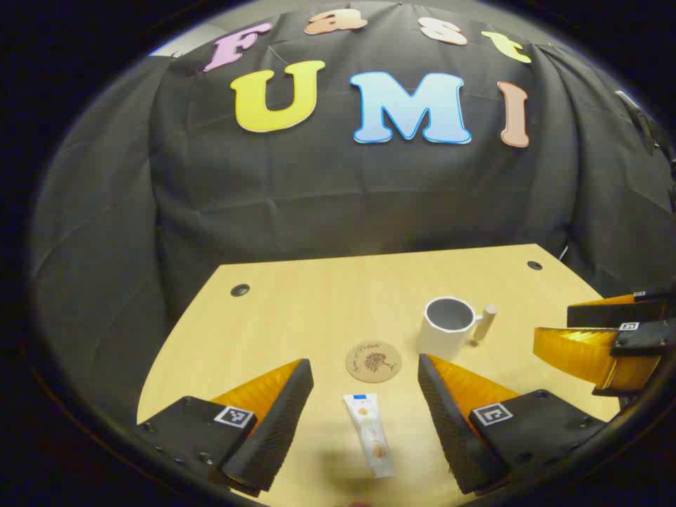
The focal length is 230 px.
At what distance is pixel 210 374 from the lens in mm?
312

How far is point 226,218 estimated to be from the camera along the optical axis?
0.78m

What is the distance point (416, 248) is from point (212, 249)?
0.83m

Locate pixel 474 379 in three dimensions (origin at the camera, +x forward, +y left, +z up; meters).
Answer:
(0.086, -0.071, -0.079)

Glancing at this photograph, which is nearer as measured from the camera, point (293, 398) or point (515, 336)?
point (293, 398)

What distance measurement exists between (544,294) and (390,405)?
507mm

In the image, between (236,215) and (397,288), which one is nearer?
(397,288)

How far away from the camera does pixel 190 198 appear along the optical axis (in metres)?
0.74

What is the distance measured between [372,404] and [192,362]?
0.36 metres

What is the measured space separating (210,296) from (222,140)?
2.069ft

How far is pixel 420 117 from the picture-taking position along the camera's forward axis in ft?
1.99

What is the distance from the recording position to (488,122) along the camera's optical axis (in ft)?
1.83

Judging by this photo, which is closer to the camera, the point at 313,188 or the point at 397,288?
the point at 397,288

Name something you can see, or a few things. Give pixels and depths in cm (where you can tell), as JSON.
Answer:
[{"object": "pale wooden desk", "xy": [309, 303], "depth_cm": 50.4}, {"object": "toothpaste", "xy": [370, 434]}, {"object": "creased black cloth wall", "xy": [338, 190], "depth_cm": 74.6}]

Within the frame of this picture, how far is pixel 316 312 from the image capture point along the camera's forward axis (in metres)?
0.47

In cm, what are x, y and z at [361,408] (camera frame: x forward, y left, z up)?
(25.7, -2.6, -26.5)

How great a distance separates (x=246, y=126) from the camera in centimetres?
63.9

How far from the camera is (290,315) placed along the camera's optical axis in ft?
1.54
